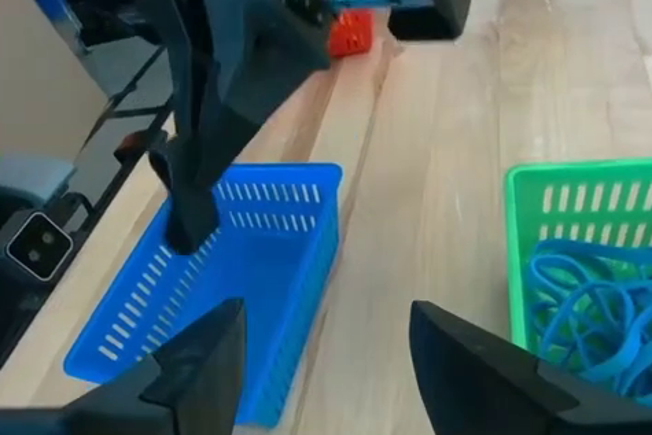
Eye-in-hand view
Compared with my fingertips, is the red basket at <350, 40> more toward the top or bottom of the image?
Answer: top
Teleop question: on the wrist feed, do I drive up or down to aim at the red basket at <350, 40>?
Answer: up
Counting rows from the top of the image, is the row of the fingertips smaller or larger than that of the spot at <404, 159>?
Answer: larger
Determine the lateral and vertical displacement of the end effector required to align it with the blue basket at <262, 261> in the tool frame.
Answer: left 2.8 cm and down 6.5 cm
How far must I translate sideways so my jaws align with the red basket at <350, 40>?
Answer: right 4.9 cm
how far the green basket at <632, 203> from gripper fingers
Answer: roughly 18.6 cm
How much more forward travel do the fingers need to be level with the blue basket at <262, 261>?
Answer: roughly 18.1 cm
